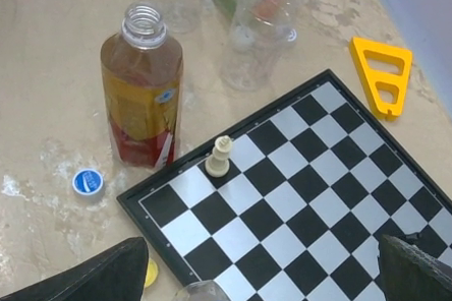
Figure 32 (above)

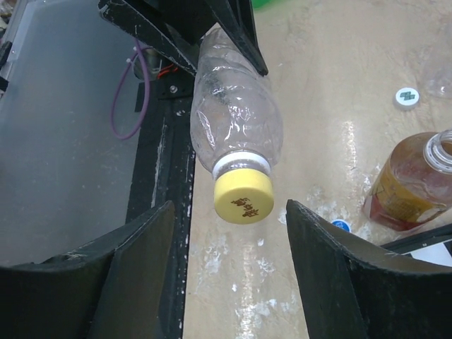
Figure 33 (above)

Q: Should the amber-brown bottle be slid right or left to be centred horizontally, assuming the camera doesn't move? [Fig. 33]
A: Left.
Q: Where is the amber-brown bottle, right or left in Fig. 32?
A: Left.
